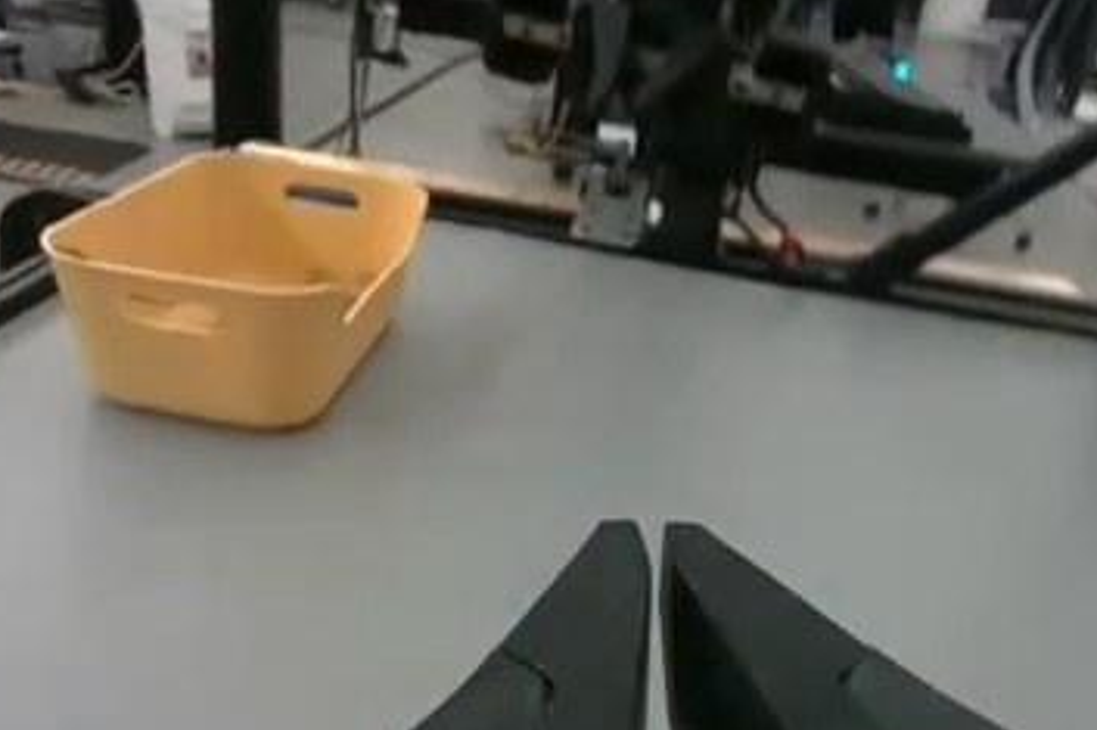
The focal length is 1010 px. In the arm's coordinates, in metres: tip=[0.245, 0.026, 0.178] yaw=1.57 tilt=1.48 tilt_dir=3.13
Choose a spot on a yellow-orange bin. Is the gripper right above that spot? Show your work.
Yellow-orange bin: at (219, 337)
Spot straight below the gripper: below the image
Gap right in the image ≈ -0.151 m
Gap up in the image ≈ 0.327 m
Image right, in the arm's axes = (cos(yaw), sin(yaw)) = (cos(1.57), sin(1.57)) = (0.001, 1.000)
Image up, in the arm's axes = (-sin(yaw), cos(yaw)) = (-1.000, 0.001)
Move = gap right × image right + gap up × image up = -0.151 × (0.001, 1.000) + 0.327 × (-1.000, 0.001) = (-0.327, -0.151) m
New position = tip + move = (0.245, 0.026) + (-0.327, -0.151) = (-0.082, -0.125) m
Length of the move = √((-0.327)² + (-0.151)²) = 0.360 m
Lined up (within 0.02 m)? 0.360 ≥ 0.02, so no
